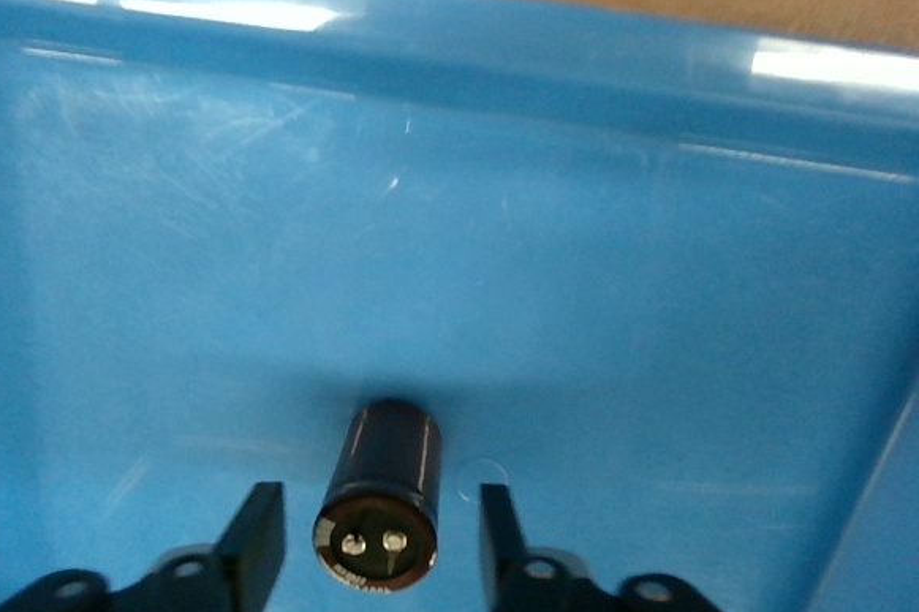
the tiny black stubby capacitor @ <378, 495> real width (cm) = 2.7
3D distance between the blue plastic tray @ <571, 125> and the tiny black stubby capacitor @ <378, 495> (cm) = 10.2
